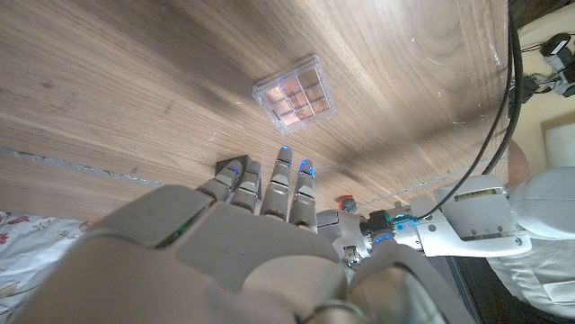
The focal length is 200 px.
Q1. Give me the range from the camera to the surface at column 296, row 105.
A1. Roughly 22.3 centimeters.

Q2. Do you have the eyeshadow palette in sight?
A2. yes

